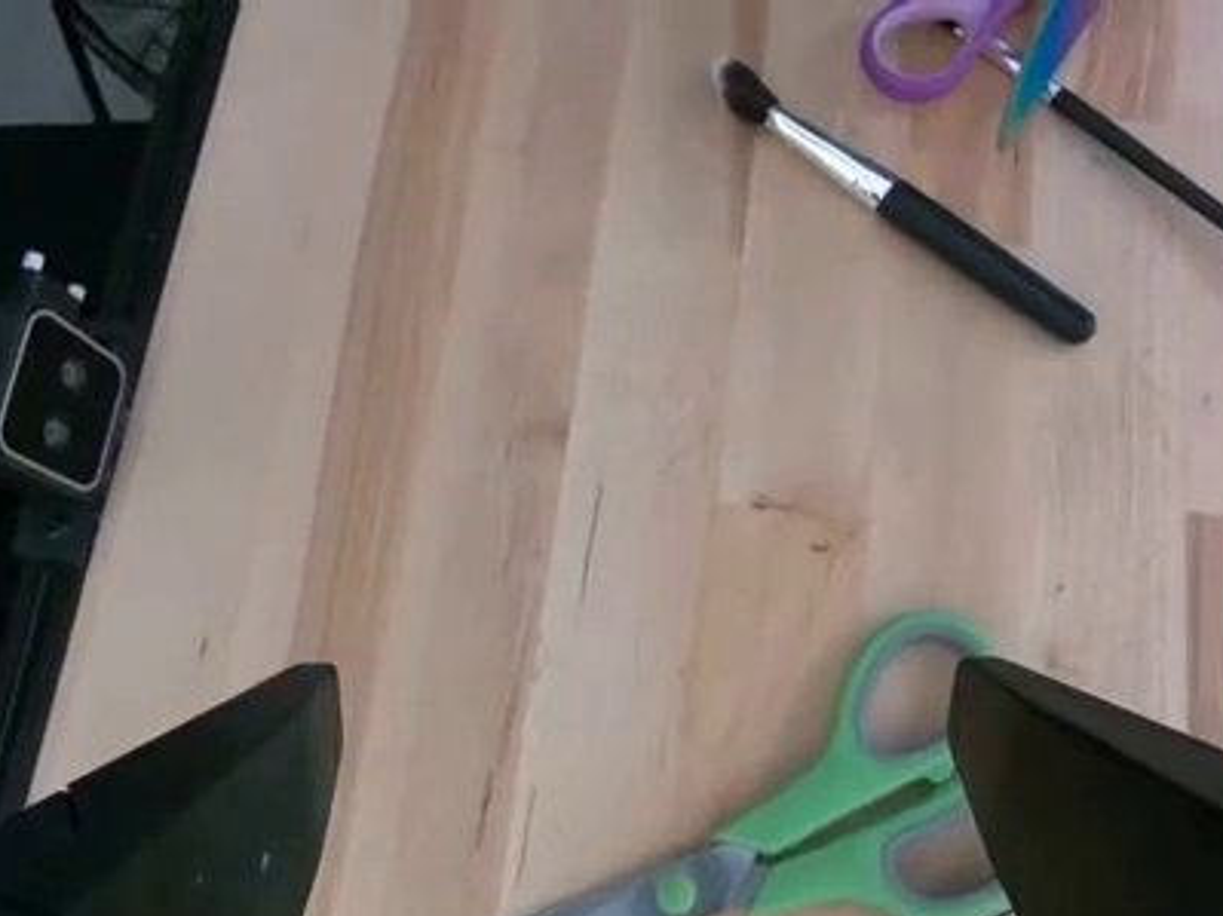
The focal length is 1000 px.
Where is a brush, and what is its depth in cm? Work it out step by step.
Position in the image: (911, 212)
Edges: (715, 71), (1089, 338)
Size in the image = sqrt((1089 - 715)**2 + (338 - 71)**2) = 460 px
Physical size ~ 14.1 cm
Distance from the camera = focal length * physical size / size in the image = 1000 * 14.1 / 460 = 30.7 cm
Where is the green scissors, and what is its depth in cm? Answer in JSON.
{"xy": [761, 874], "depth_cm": 25.4}
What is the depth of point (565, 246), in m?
0.315
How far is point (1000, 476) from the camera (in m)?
0.285
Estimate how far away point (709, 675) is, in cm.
27.7
